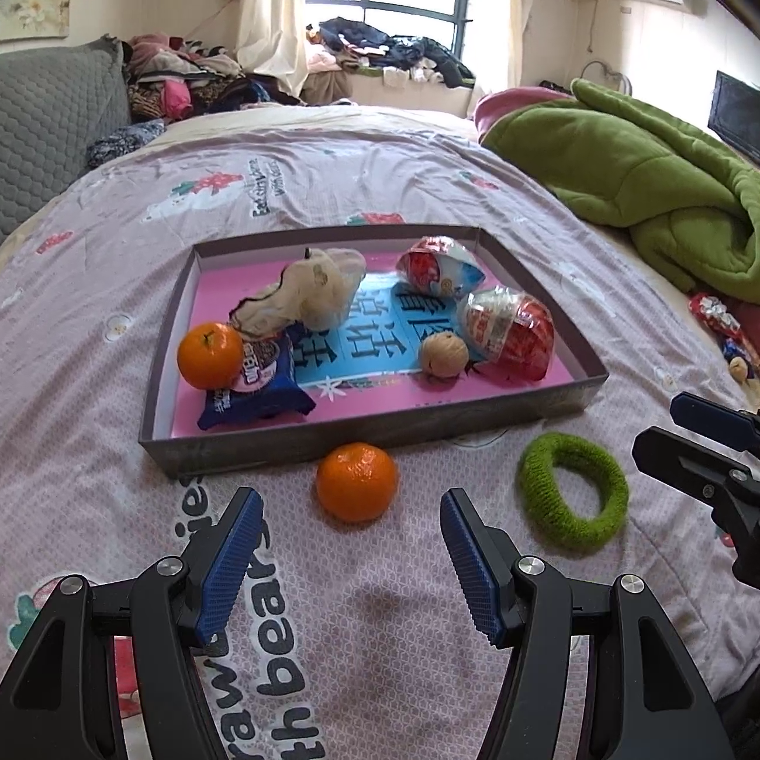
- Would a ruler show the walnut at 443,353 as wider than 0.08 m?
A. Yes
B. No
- B
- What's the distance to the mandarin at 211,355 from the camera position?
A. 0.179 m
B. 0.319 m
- A
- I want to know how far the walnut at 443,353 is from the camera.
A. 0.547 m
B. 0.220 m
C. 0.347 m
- B
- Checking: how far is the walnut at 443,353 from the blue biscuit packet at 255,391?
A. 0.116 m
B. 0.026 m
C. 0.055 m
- A
